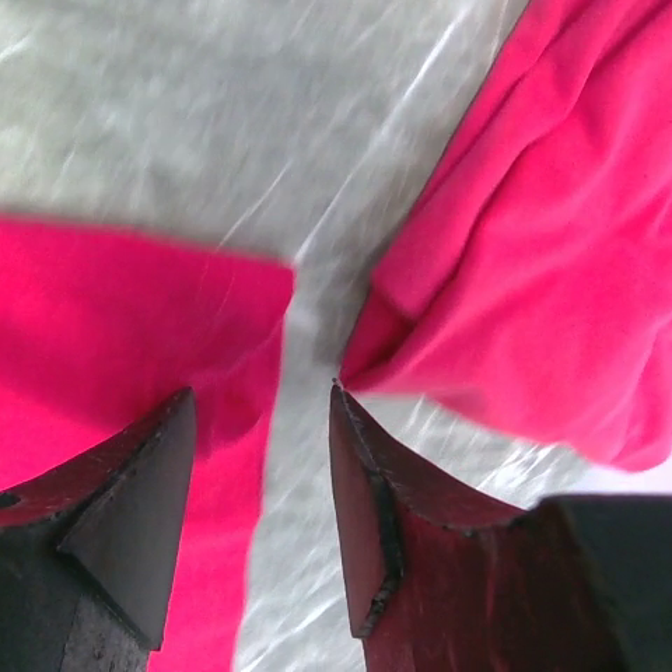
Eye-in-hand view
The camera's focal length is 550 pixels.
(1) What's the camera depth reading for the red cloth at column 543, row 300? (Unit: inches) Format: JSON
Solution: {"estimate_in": 6.9}
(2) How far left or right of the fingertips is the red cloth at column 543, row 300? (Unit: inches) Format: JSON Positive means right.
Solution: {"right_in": 3.5}
